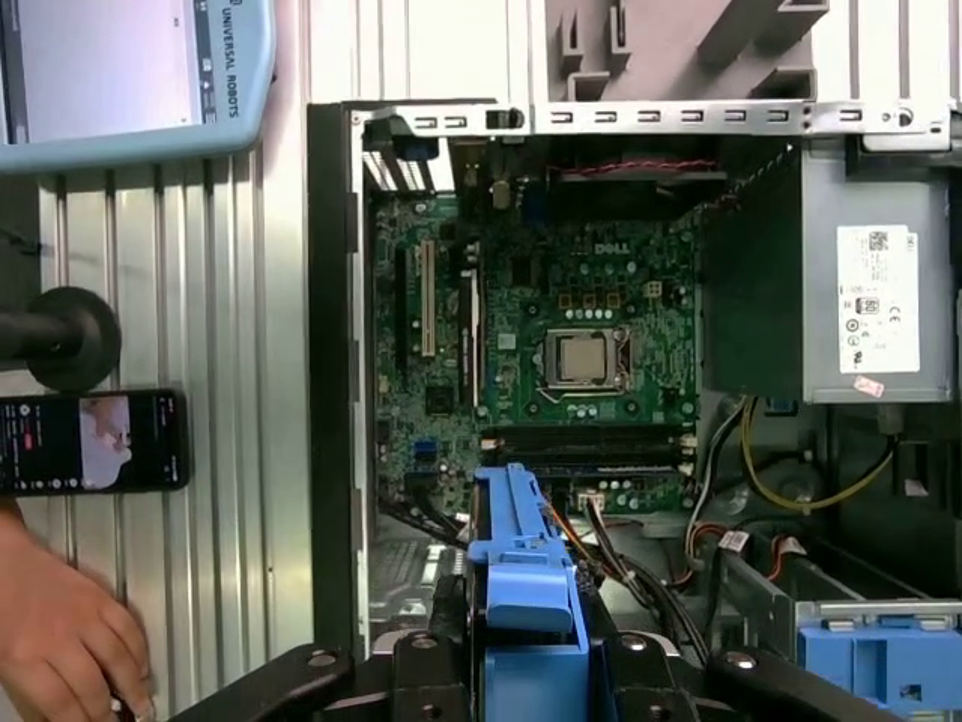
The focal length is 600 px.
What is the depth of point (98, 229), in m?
0.472
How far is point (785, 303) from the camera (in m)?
0.331
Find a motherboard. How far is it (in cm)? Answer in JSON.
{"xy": [535, 342], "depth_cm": 45.2}
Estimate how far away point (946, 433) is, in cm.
31.8
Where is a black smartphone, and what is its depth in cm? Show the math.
Location: (114, 442)
Endpoints: (91, 395), (95, 492)
Apparent size = sqrt((95 - 91)^2 + (492 - 395)^2) = 97 px
Real size ≈ 7.7 cm
Depth = focal length * real size / apparent size = 600 * 7.7 / 97 = 47.6 cm
